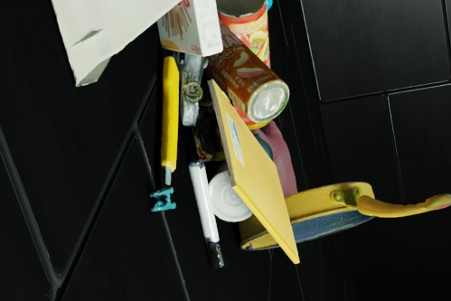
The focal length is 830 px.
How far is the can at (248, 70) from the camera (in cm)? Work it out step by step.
Edge pixels: (221, 28), (289, 99)
Actual span across the line of sight ≈ 11.5 cm
Span in pixels = sqrt((289 - 221)^2 + (99 - 28)^2) = 98 px
Depth = focal length * actual span / span in pixels = 830 * 11.5 / 98 = 97.4 cm
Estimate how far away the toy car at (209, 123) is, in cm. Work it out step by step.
Edge pixels: (204, 84), (218, 162)
Actual span across the line of sight ≈ 9.4 cm
Span in pixels = sqrt((218 - 204)^2 + (162 - 84)^2) = 79 px
Depth = focal length * actual span / span in pixels = 830 * 9.4 / 79 = 98.8 cm
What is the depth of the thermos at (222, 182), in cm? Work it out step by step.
Edge pixels: (257, 133), (229, 222)
Actual span across the line of sight ≈ 12.1 cm
Span in pixels = sqrt((257 - 229)^2 + (222 - 133)^2) = 93 px
Depth = focal length * actual span / span in pixels = 830 * 12.1 / 93 = 108.0 cm
